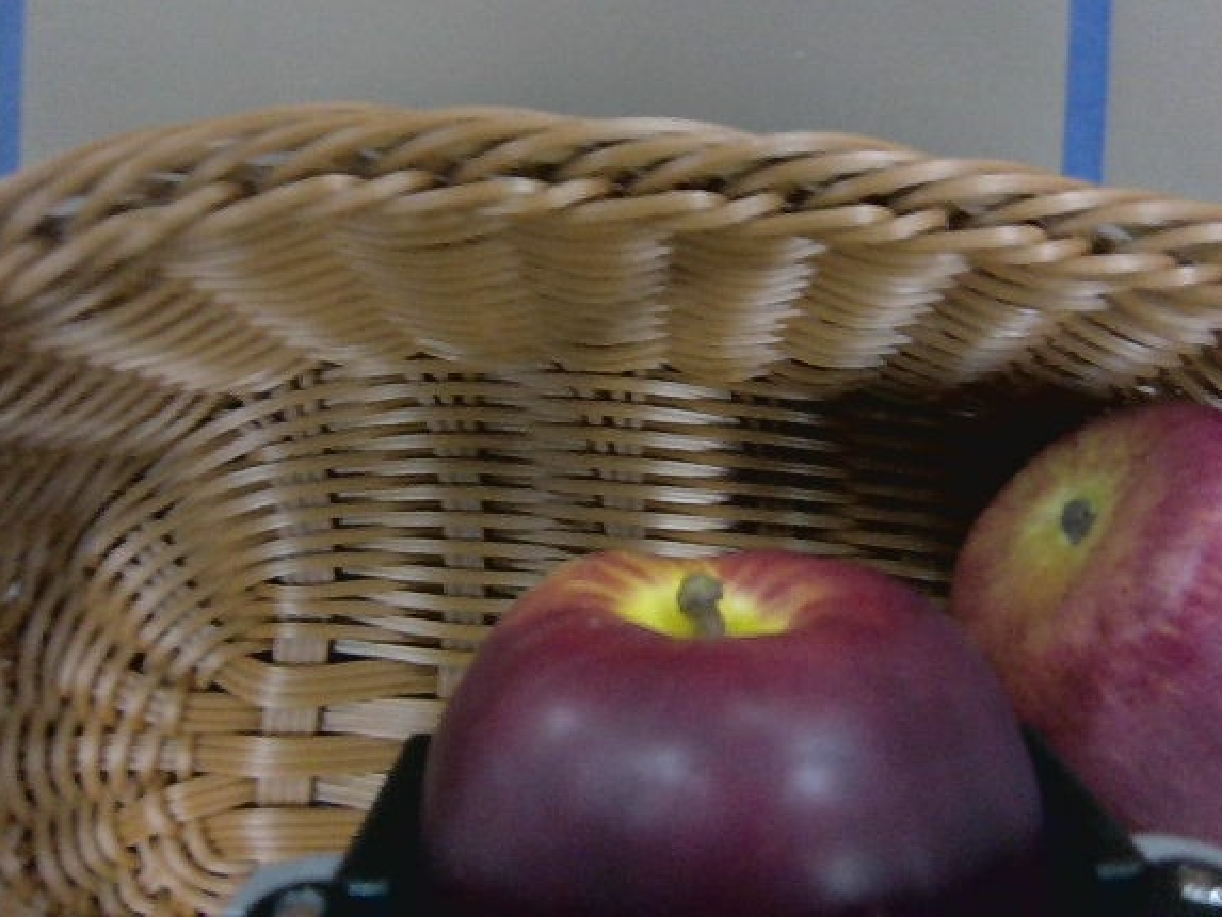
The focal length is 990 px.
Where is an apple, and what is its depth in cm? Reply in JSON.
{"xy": [749, 734], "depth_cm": 13.1}
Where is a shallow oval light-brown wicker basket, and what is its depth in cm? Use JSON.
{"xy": [312, 374], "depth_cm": 19.3}
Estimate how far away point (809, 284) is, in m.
0.16
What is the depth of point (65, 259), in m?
0.14
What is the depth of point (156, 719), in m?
0.19
